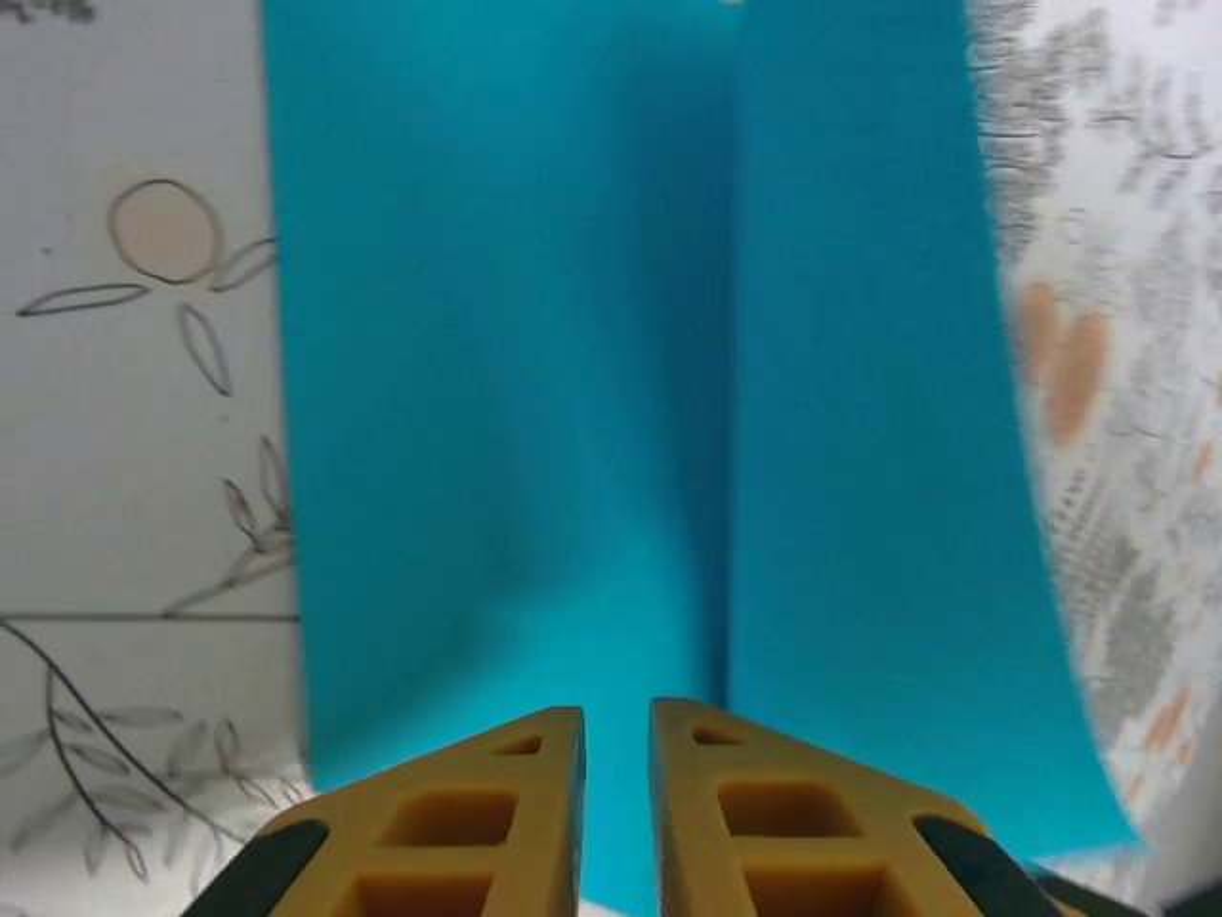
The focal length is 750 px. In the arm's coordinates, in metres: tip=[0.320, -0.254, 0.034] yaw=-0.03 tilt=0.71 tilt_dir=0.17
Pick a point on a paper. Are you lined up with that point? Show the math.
Paper: at (573, 346)
Going straight down, the gripper lands at: (521, 665)
Error right in the picture ≈ 0.011 m
Error up in the picture ≈ 0.045 m
Picture right, in the arm's axes = (cos(yaw), sin(yaw)) = (cos(-0.03), sin(-0.03)) = (1.000, -0.030)
Picture up, in the arm's axes = (-sin(yaw), cos(yaw)) = (0.030, 1.000)
Move = error right × picture right + error up × picture up = 0.011 × (1.000, -0.030) + 0.045 × (0.030, 1.000) = (0.012, 0.045) m
Goal = tip + move = (0.320, -0.254) + (0.012, 0.045) = (0.332, -0.209) m
Length of the move = √(0.012² + 0.045²) = 0.047 m
Lined up (within 0.02 m)? 0.047 ≥ 0.02, so no
